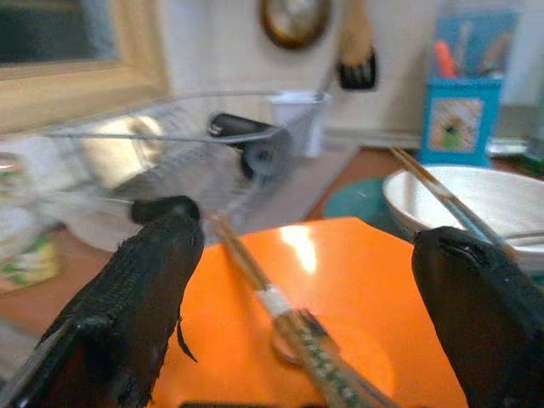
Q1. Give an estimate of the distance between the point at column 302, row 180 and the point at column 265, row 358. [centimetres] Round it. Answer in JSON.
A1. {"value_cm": 32}

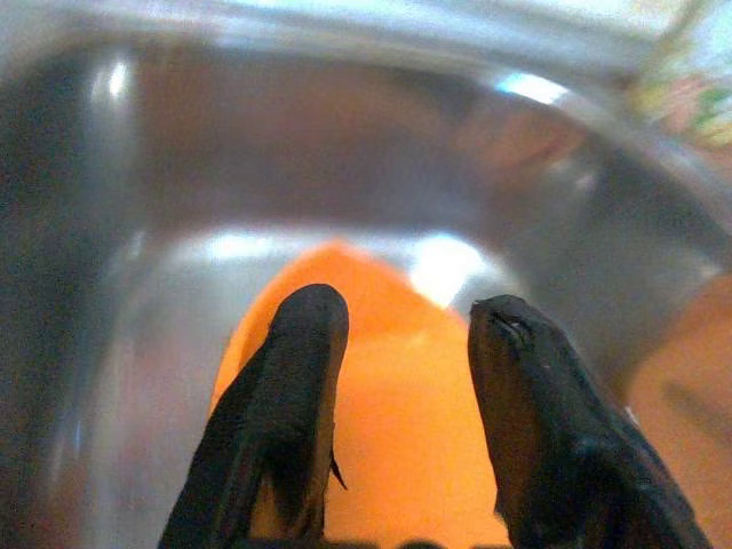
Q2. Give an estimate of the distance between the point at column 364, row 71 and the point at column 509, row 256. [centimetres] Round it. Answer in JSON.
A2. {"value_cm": 18}

